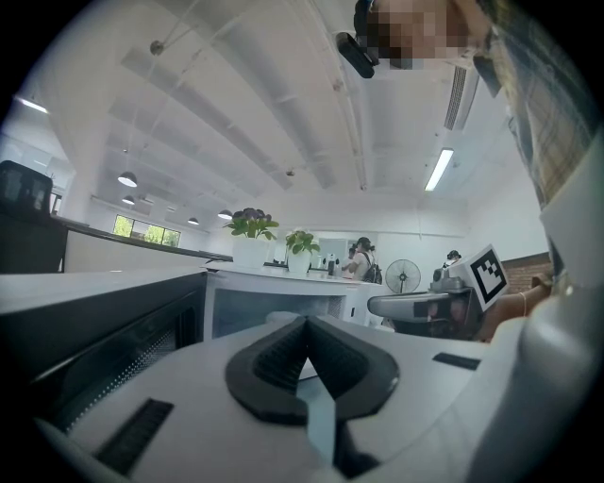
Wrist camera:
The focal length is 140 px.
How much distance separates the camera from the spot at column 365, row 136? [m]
Approximately 2.099 m.

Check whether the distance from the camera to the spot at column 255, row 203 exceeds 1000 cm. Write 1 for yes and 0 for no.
0

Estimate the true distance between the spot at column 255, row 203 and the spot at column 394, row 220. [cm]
Approximately 482.4 cm.

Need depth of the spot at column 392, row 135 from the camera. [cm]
Approximately 197.5 cm.

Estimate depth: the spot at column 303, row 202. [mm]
Approximately 4588 mm.

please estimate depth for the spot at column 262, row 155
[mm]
Approximately 3309 mm.

